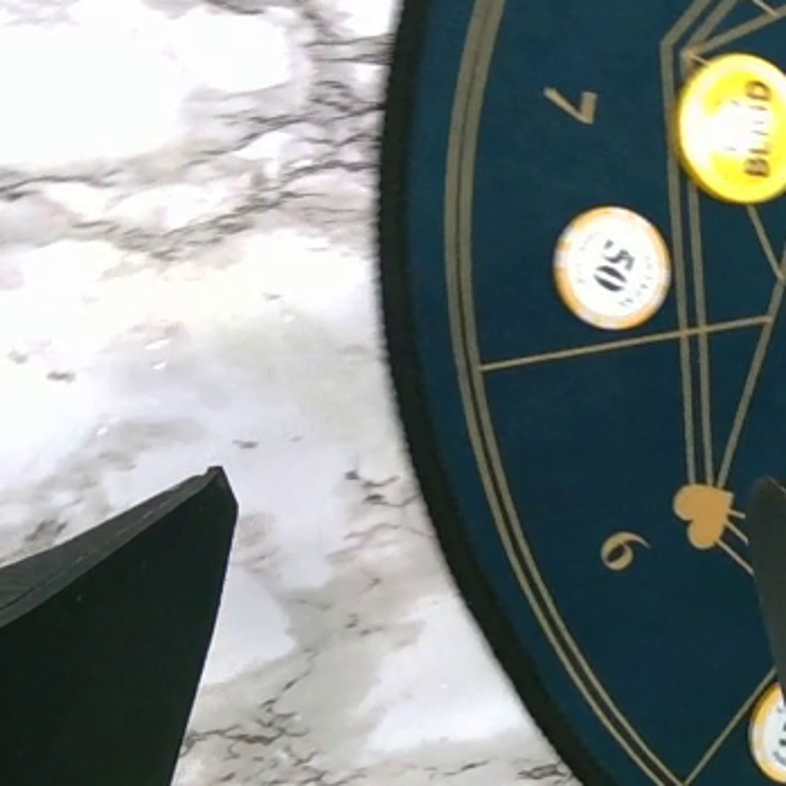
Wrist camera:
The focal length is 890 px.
1. The gripper needs to line up with the yellow disc at column 742, row 127; what side-to-side move does that take? Round it. Write numbers in words.
right by three inches
2. How far does the TCP still need to travel forward to reach the level of the yellow disc at column 742, row 127? Round it. Write numbers in words.
seven inches
